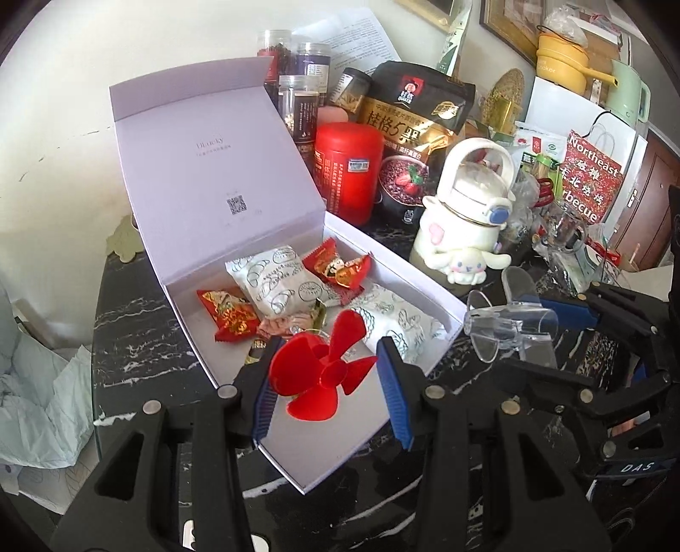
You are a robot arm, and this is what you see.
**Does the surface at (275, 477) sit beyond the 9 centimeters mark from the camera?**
Yes

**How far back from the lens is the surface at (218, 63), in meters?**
0.228

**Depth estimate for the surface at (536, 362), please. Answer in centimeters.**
9.5

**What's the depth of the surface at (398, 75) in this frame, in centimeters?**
33.9

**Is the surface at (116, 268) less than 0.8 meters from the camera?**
Yes

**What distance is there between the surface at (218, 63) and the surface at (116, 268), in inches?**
13.0

